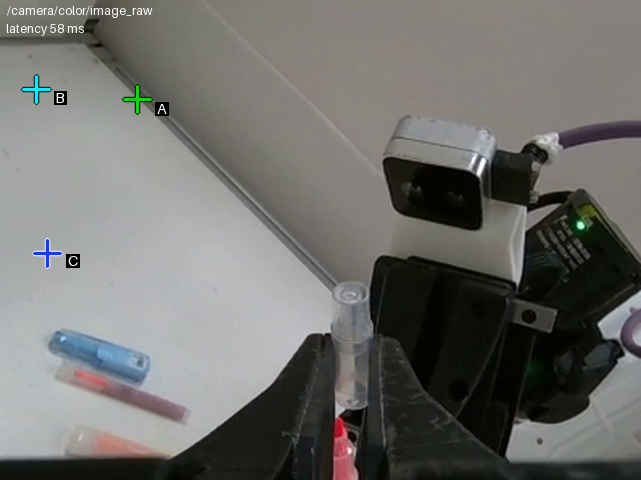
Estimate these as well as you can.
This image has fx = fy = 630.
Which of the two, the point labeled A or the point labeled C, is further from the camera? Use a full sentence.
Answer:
Between the point labeled A and the point labeled C, the greater distance from the camera belongs to the point labeled A.
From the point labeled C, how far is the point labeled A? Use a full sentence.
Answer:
In the real scene, the point labeled C and the point labeled A are separated by 14 inches, point to point.
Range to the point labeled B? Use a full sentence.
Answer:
The point labeled B has a depth from the camera of 31 inches.
